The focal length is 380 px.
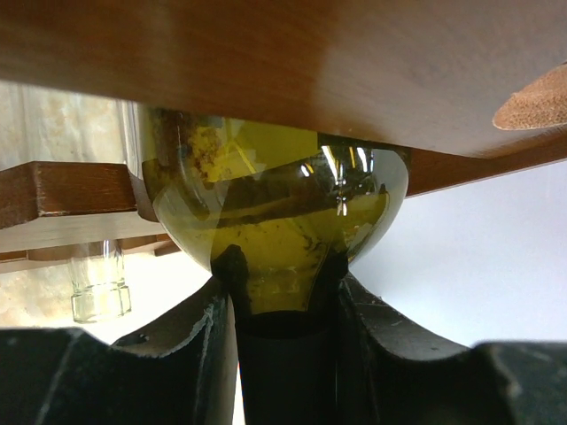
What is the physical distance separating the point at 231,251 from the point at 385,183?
0.043m

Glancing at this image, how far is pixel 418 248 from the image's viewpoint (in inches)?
16.89

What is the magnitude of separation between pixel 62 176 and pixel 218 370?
2.62 inches

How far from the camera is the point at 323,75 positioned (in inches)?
2.22

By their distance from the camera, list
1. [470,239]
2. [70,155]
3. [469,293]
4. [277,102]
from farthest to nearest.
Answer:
[469,293], [470,239], [70,155], [277,102]

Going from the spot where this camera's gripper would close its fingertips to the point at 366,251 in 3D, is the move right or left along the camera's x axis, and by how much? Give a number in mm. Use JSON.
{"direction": "right", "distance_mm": 24}

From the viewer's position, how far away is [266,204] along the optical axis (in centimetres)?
9.0

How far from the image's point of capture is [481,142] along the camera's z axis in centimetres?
10.6

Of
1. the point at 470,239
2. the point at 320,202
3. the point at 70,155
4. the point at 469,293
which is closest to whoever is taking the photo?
the point at 320,202

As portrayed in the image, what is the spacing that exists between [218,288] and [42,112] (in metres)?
0.201

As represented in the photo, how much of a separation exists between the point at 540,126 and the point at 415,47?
0.236ft

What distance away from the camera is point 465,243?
397mm

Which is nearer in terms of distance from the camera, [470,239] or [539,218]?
[539,218]

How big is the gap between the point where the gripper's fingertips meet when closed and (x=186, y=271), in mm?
161

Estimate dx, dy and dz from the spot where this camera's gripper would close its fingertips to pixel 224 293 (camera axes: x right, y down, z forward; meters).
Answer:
(-0.016, 0.003, -0.045)

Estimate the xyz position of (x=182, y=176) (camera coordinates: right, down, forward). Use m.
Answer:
(-0.024, -0.009, 0.093)

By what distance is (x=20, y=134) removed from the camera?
0.223 m

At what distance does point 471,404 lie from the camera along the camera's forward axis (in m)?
0.039

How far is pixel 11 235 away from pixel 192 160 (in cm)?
6.3

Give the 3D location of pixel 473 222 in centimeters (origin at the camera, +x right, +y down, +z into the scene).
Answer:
(18.9, 1.0, 37.9)

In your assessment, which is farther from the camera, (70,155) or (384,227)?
(70,155)

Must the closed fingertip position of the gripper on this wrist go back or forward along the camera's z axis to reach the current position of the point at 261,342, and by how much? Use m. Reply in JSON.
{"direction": "back", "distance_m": 0.047}

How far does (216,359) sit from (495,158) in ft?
0.367

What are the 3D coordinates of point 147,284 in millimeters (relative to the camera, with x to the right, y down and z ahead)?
(-94, 50, 264)

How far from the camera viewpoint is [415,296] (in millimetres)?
472

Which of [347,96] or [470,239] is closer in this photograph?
[347,96]

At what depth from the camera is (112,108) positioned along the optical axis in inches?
10.56
